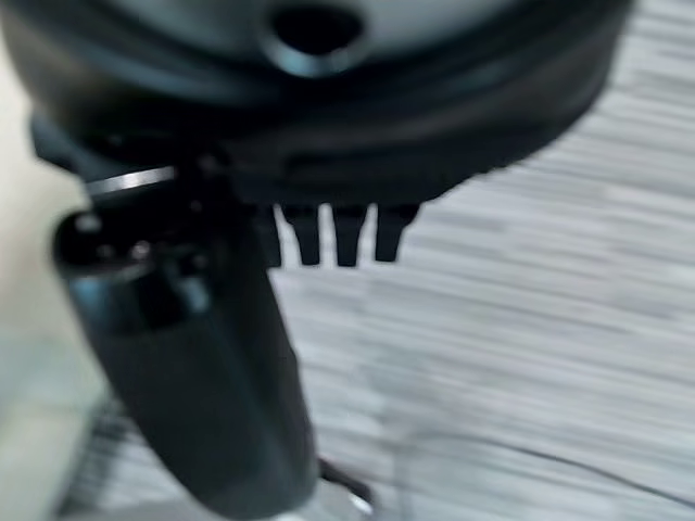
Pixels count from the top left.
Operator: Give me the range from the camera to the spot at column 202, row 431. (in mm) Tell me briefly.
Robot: The spot at column 202, row 431 lies at roughly 69 millimetres from the camera.
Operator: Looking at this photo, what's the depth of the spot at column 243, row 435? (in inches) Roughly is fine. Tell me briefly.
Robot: The spot at column 243, row 435 lies at roughly 3 inches from the camera.
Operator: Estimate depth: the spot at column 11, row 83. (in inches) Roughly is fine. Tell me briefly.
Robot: In this image, the depth of the spot at column 11, row 83 is roughly 13 inches.
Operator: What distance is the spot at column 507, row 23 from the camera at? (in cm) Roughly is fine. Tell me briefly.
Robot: From the lens, the spot at column 507, row 23 is about 4 centimetres away.
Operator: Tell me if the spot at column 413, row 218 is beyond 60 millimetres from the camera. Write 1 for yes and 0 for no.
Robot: 1
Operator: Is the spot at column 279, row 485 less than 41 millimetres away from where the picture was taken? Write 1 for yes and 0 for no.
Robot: 0
